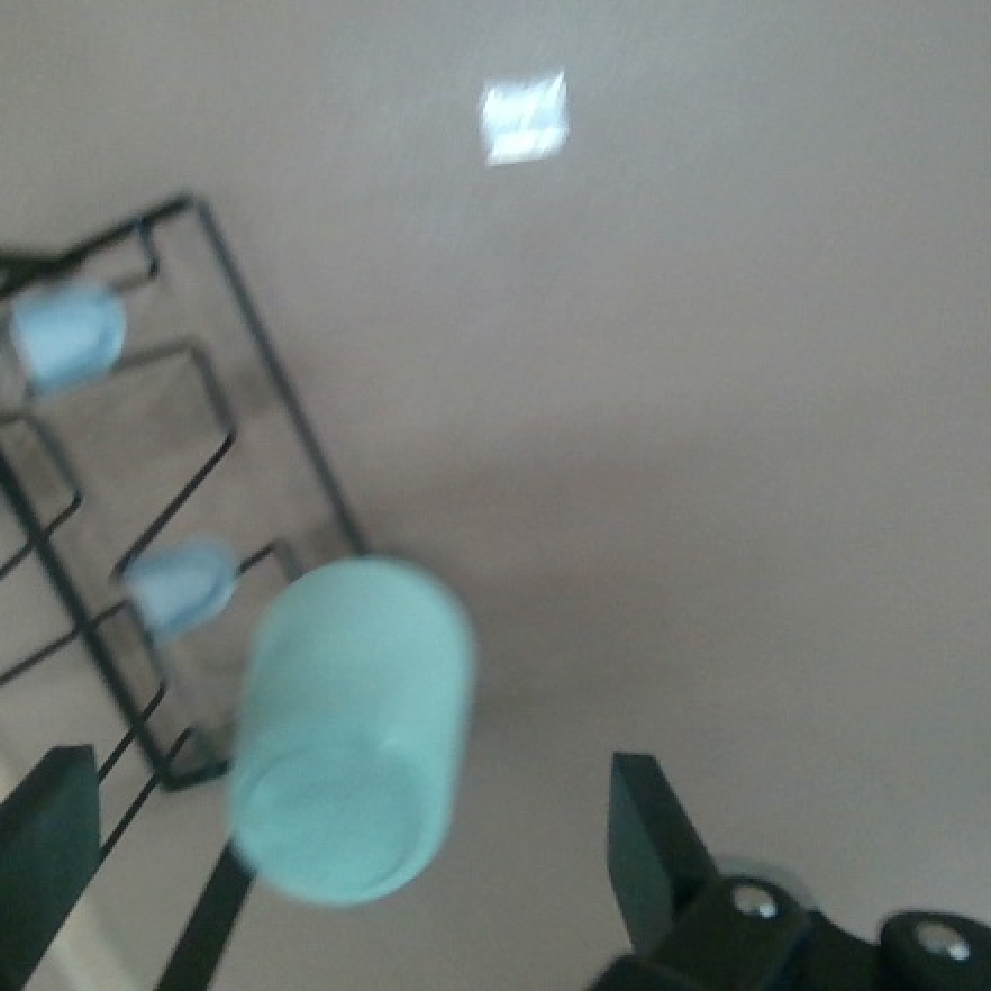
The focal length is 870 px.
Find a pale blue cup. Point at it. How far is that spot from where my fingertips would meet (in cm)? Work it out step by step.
Where the fingertips would meet: at (361, 771), depth ≈ 16.4 cm
Pale blue cup: at (360, 670), depth ≈ 25.4 cm
Ahead = object depth - fingertip depth = 25.4 - 16.4 = 9.0 cm
Right of the fingertips ≈ -0.6 cm
Down from the fingertips ≈ 0.3 cm
Distance = √(ahead² + right² + down²) = √(9.0² + (-0.6)² + 0.3²) = 9.0 cm
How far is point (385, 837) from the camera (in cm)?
23.1
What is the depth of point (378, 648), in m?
0.265
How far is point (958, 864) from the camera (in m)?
0.372
